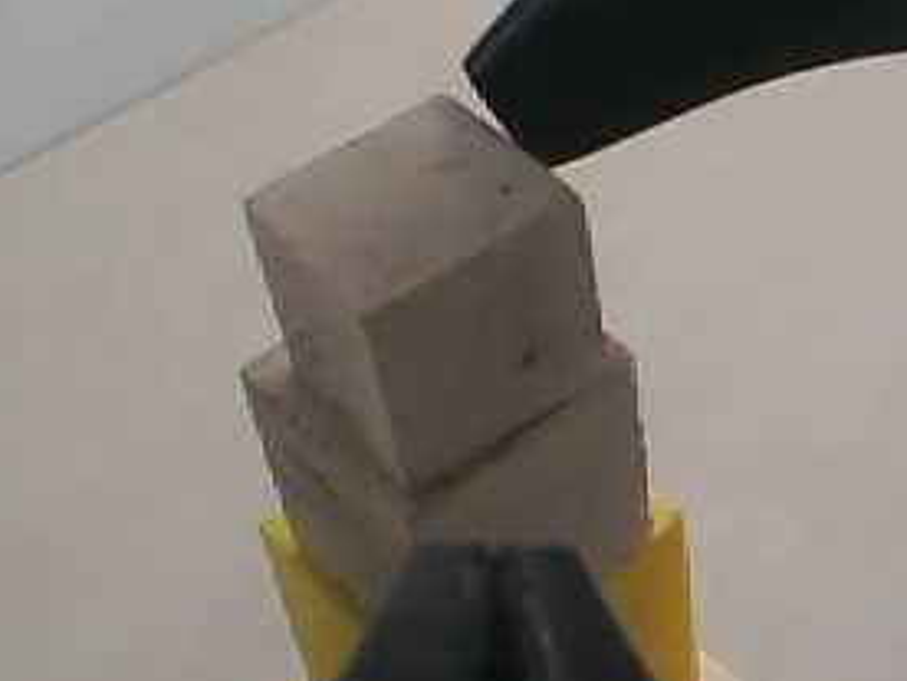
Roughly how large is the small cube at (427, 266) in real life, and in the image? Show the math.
Real span ≈ 5.5 cm
Edges: (355, 139), (518, 424)
Span in pixels = √((518 − 355)² + (424 − 139)²) = 328 px
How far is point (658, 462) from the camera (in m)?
0.51
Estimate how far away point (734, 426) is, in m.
0.52
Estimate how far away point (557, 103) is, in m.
0.26
